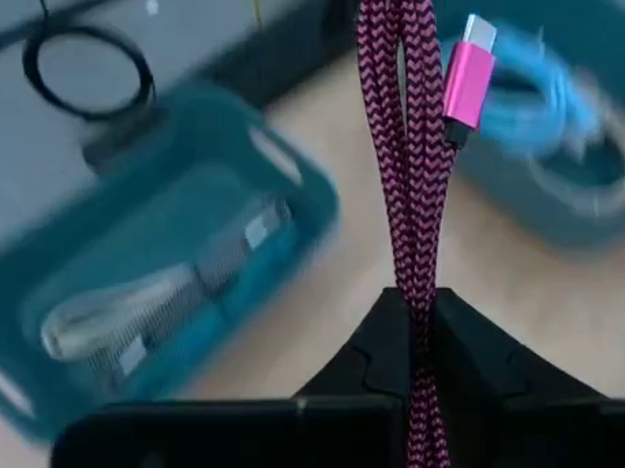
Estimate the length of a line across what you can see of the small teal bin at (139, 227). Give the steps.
Real span ≈ 13.1 cm
Edges: (86, 194), (200, 362)
Span in pixels = √((200 - 86)² + (362 - 194)²) = 203 px
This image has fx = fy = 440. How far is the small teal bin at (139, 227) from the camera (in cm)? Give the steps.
Depth = focal length · real span / span in pixels = 440 · 13.1 / 203 = 28.4 cm
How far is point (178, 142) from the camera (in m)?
0.309
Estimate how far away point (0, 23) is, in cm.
132.1
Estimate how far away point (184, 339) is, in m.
0.279
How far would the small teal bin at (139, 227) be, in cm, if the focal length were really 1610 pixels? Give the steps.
Depth = focal length · real span / span in pixels = 1610 · 13.1 / 203 = 103.9 cm
